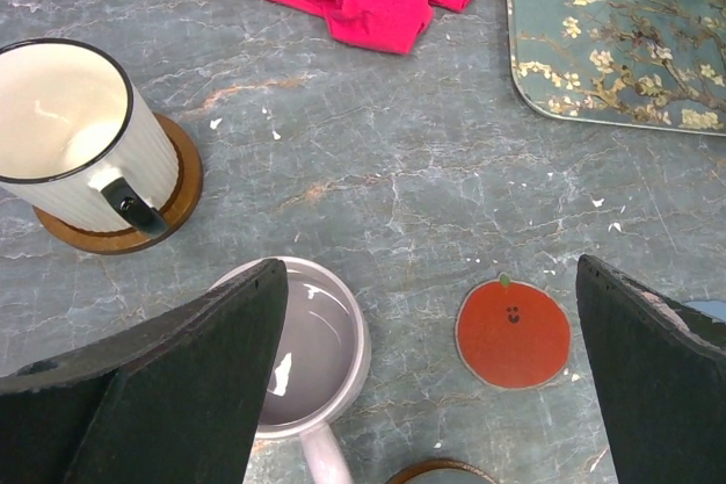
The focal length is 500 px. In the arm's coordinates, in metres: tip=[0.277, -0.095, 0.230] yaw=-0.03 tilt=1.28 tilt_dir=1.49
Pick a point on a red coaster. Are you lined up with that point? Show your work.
Red coaster: at (512, 326)
Going straight down, the gripper lands at: (379, 354)
Offset right in the image ≈ 0.095 m
Offset up in the image ≈ 0.021 m
Image right, in the arm's axes = (cos(yaw), sin(yaw)) = (cos(-0.03), sin(-0.03)) = (1.000, -0.030)
Image up, in the arm's axes = (-sin(yaw), cos(yaw)) = (0.030, 1.000)
Move = offset right × image right + offset up × image up = 0.095 × (1.000, -0.030) + 0.021 × (0.030, 1.000) = (0.096, 0.018) m
New position = tip + move = (0.277, -0.095) + (0.096, 0.018) = (0.373, -0.077) m
Distance to move = √(0.096² + 0.018²) = 0.098 m
Lined up (within 0.02 m)? 0.098 ≥ 0.02, so no
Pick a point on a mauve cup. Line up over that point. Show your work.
Mauve cup: at (324, 347)
Going straight down, the gripper lands at: (379, 354)
Offset right in the image ≈ -0.039 m
Offset up in the image ≈ 0.003 m
Image right, in the arm's axes = (cos(yaw), sin(yaw)) = (cos(-0.03), sin(-0.03)) = (1.000, -0.030)
Image up, in the arm's axes = (-sin(yaw), cos(yaw)) = (0.030, 1.000)
Move = offset right × image right + offset up × image up = -0.039 × (1.000, -0.030) + 0.003 × (0.030, 1.000) = (-0.039, 0.004) m
New position = tip + move = (0.277, -0.095) + (-0.039, 0.004) = (0.238, -0.091) m
Distance to move = √((-0.039)² + 0.004²) = 0.039 m
Lined up before the move (within 0.02 m)? 0.039 ≥ 0.02, so no
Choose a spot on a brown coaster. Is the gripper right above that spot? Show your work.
Brown coaster: at (111, 239)
Going straight down, the gripper lands at: (379, 354)
Offset right in the image ≈ -0.183 m
Offset up in the image ≈ 0.069 m
Image right, in the arm's axes = (cos(yaw), sin(yaw)) = (cos(-0.03), sin(-0.03)) = (1.000, -0.030)
Image up, in the arm's axes = (-sin(yaw), cos(yaw)) = (0.030, 1.000)
Move = offset right × image right + offset up × image up = -0.183 × (1.000, -0.030) + 0.069 × (0.030, 1.000) = (-0.181, 0.074) m
New position = tip + move = (0.277, -0.095) + (-0.181, 0.074) = (0.096, -0.021) m
Distance to move = √((-0.181)² + 0.074²) = 0.196 m
Lined up (within 0.02 m)? 0.196 ≥ 0.02, so no
